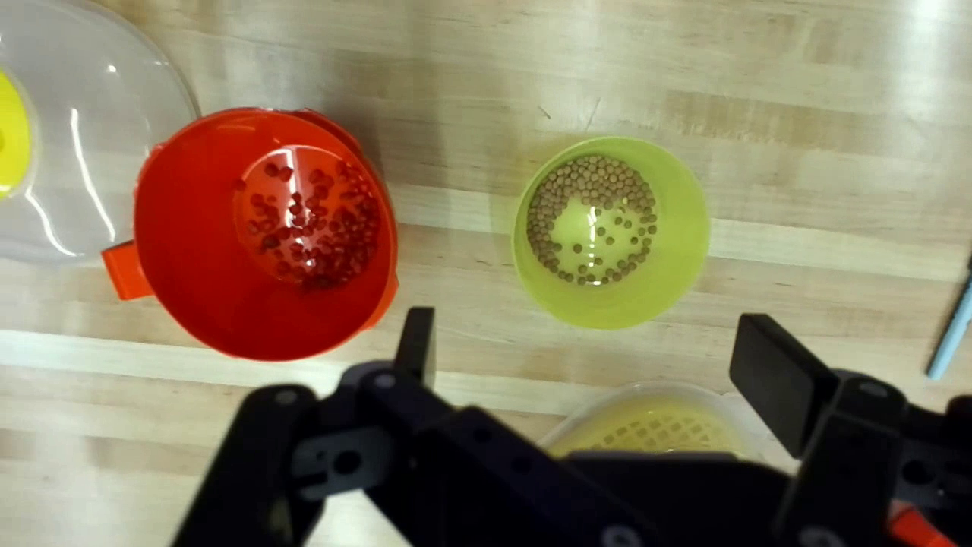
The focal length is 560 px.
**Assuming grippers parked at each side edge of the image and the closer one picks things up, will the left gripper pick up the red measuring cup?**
yes

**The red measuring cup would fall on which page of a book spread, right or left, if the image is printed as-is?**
left

